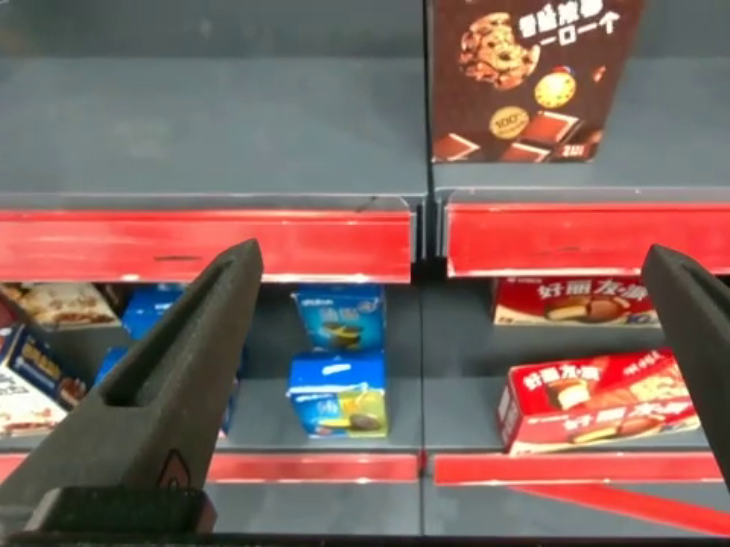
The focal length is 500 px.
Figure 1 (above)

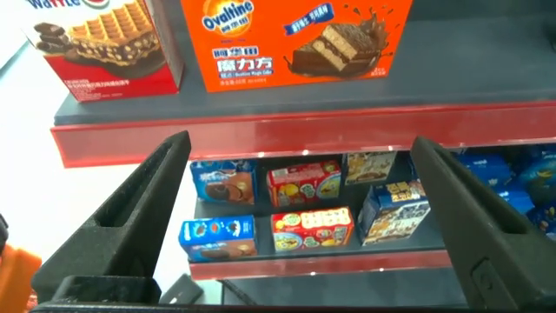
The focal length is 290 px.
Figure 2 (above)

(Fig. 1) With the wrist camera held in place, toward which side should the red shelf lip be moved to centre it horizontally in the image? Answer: right
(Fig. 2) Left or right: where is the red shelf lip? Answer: right
